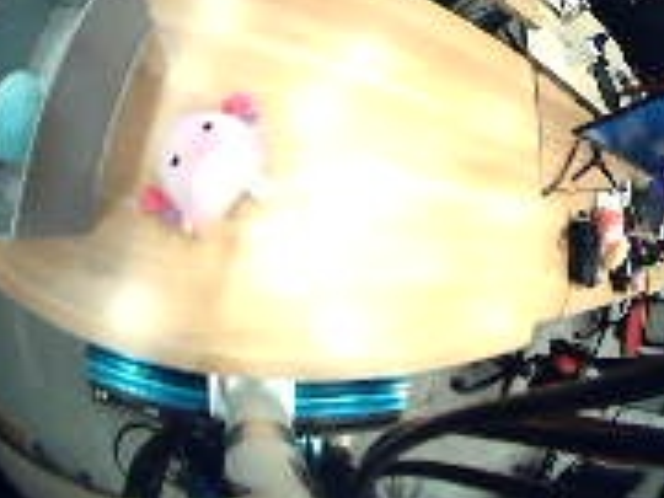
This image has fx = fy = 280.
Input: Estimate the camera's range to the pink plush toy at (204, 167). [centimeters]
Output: 27cm
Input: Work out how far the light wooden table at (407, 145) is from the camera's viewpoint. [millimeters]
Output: 422mm
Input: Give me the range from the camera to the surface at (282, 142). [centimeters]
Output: 37cm
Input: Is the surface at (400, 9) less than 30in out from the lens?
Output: yep
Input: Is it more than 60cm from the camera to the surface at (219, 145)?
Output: nope
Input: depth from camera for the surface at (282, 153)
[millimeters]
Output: 374mm
